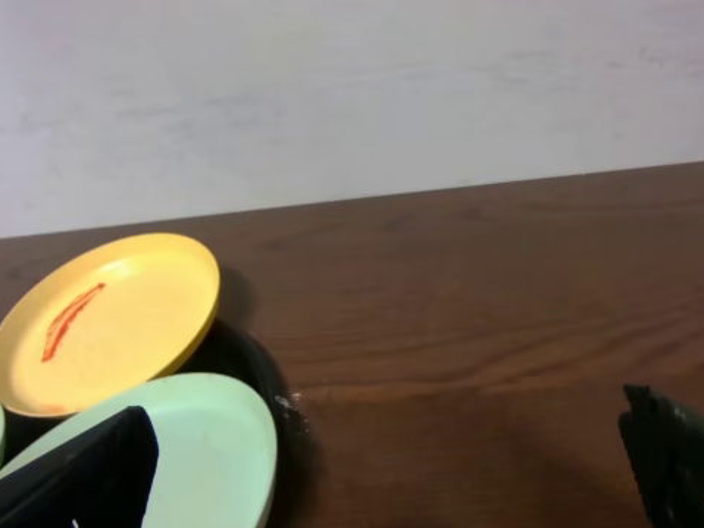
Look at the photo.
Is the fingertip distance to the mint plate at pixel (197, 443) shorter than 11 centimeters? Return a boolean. false
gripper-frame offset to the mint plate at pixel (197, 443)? In the end effector's own frame, reaching the mint plate at pixel (197, 443) takes a move of 10.9 centimeters left, 14.8 centimeters down and 14.4 centimeters forward.
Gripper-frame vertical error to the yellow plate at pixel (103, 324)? The gripper's vertical error to the yellow plate at pixel (103, 324), expressed in its own frame, is 13.8 centimeters down.
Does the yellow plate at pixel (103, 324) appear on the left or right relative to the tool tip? The yellow plate at pixel (103, 324) lies to the gripper's left.
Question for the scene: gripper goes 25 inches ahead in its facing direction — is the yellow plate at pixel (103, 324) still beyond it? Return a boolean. false
